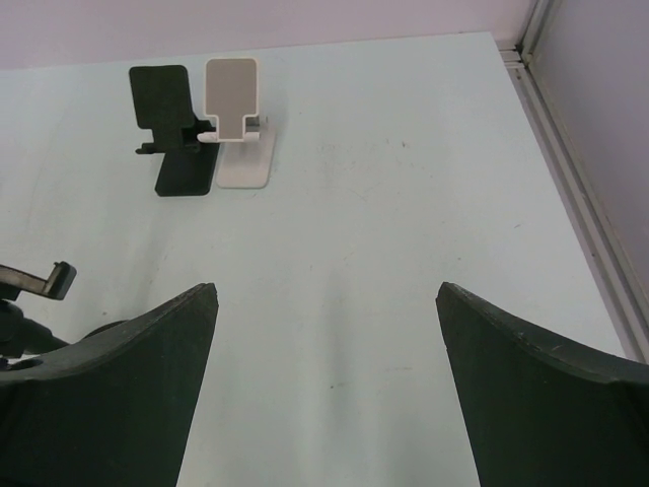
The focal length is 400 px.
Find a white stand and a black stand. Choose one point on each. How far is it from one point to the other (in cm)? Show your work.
White stand: pixel (238, 122), depth: about 44.9 cm
Black stand: pixel (167, 126), depth: about 45.6 cm
Offset in the image plane: about 8.4 cm
Depth offset = 45.6 - 44.9 = 0.7 cm
Straight-line distance = sqrt(offset in the image plane^2 + depth offset^2) = sqrt(8.4^2 + 0.7^2) = 8.4 cm
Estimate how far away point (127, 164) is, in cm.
53.3
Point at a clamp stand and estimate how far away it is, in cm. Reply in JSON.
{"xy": [30, 289], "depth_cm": 24.5}
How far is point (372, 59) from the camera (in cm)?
61.2
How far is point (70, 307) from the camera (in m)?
0.432
